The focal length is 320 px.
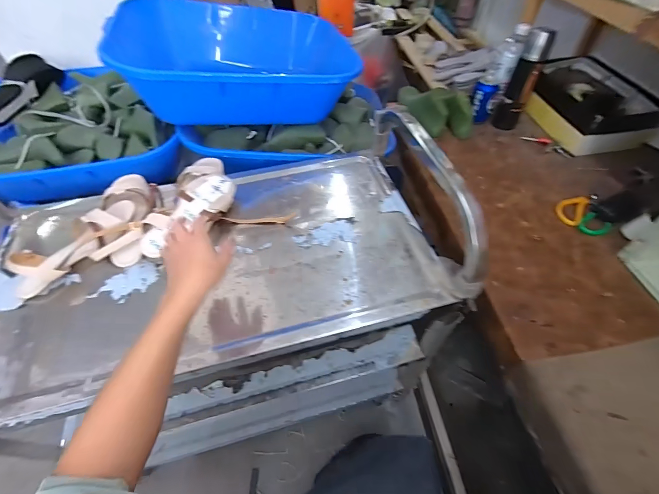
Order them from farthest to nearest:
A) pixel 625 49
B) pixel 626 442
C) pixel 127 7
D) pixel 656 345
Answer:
pixel 625 49 → pixel 127 7 → pixel 656 345 → pixel 626 442

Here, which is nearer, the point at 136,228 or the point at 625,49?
the point at 136,228

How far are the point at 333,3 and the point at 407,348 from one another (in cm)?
142.0

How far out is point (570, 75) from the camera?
3.336 feet

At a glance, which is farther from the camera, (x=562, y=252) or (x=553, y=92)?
(x=553, y=92)

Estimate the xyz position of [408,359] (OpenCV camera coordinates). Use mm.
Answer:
(189, 270, 764)

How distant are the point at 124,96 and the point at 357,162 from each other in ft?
2.590

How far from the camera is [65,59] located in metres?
1.126

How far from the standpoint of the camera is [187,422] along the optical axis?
0.674m

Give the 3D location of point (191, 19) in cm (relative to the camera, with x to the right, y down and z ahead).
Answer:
(-44.9, -74.0, 103.3)

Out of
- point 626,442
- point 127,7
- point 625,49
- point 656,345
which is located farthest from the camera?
point 625,49

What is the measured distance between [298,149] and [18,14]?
40.00 inches

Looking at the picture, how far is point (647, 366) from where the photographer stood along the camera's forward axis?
0.584 m

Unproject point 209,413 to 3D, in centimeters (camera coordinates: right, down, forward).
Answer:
(-25.2, 35.1, 66.9)

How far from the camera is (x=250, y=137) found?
88.3 centimetres

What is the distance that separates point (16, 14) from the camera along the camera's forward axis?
3.304ft

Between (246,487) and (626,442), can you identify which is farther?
(246,487)

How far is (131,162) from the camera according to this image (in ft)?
2.764

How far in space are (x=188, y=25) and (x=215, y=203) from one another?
2.514 feet

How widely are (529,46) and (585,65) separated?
35.2 centimetres

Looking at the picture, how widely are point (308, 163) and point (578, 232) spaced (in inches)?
24.29

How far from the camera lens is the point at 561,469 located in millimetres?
451

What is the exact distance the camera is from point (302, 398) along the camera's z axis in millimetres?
926
